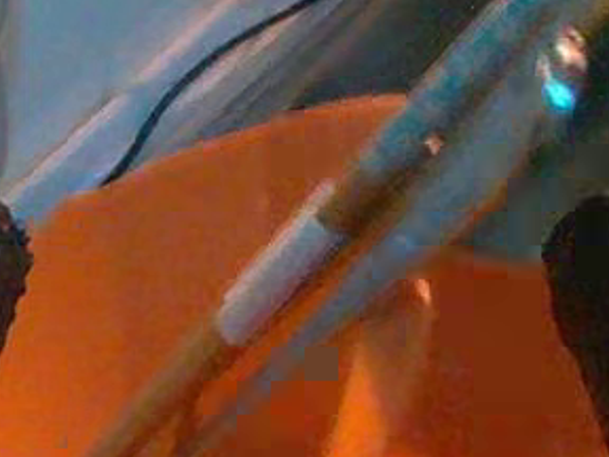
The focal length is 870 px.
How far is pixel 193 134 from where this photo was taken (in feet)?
1.554

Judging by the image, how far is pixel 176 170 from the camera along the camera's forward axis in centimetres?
24.5

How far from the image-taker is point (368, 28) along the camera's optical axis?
0.461 meters

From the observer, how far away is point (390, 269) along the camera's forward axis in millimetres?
125

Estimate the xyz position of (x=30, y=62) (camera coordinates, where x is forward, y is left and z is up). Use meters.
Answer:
(0.471, 0.156, 0.094)

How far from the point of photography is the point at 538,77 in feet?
0.413

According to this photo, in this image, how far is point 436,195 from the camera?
12.9 cm

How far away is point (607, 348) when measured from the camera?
9.4 cm

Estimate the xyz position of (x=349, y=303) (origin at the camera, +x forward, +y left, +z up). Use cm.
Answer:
(12.6, -0.6, -1.1)

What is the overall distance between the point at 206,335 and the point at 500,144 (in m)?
0.070

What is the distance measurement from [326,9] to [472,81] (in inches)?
15.35

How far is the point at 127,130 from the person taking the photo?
499 mm

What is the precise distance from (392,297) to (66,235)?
6.51 inches

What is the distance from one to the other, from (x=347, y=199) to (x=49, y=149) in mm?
379

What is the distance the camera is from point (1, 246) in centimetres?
9.3

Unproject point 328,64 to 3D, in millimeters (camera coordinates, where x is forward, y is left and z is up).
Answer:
(451, -12, 86)
